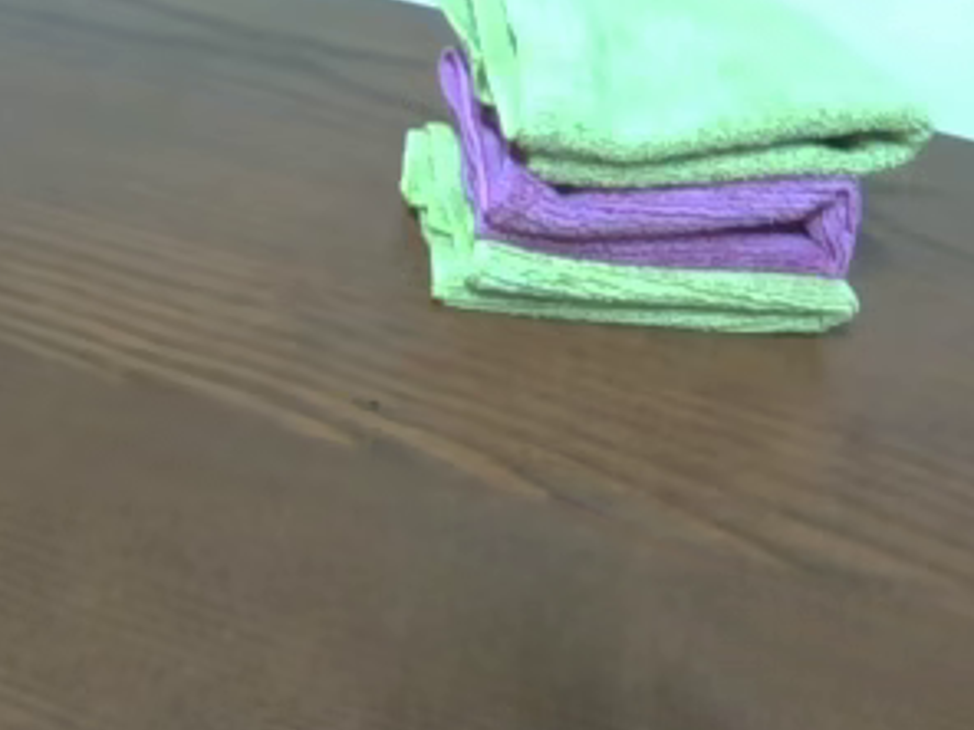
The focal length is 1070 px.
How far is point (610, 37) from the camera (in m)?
0.358
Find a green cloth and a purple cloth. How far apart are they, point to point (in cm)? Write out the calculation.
Green cloth: pixel (663, 80), depth ≈ 35.1 cm
Purple cloth: pixel (774, 225), depth ≈ 37.6 cm
Difference in the image plane ≈ 6.0 cm
Depth difference = 37.6 - 35.1 = 2.5 cm
Straight-line distance = √(difference in the image plane² + depth difference²) = √(6.0² + 2.5²) = 6.5 cm
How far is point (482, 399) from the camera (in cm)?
35.4
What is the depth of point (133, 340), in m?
0.351
